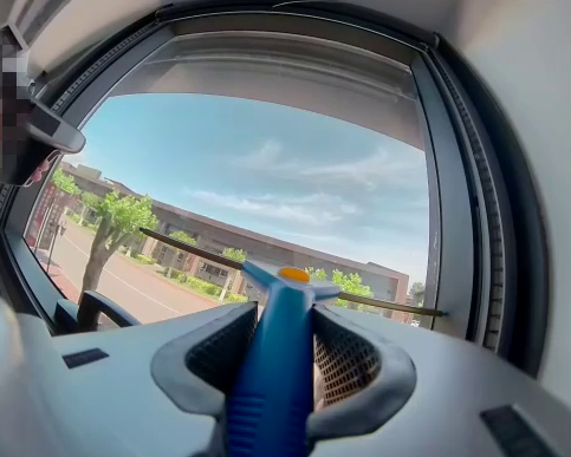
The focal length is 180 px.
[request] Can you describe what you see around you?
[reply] I'm facing a large window, with a blue tool with an orange spot held in front of me between dark mesh-like grips. Outside there are green trees, a road and a long, low building under a blue sky with thin clouds.
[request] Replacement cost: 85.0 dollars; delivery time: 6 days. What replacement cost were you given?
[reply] 85.0 dollars
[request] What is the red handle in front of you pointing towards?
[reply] The handle is blue, and it points towards the window.
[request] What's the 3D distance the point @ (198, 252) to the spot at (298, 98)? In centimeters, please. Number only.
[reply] 44.6
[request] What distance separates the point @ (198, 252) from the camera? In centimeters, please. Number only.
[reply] 15.6
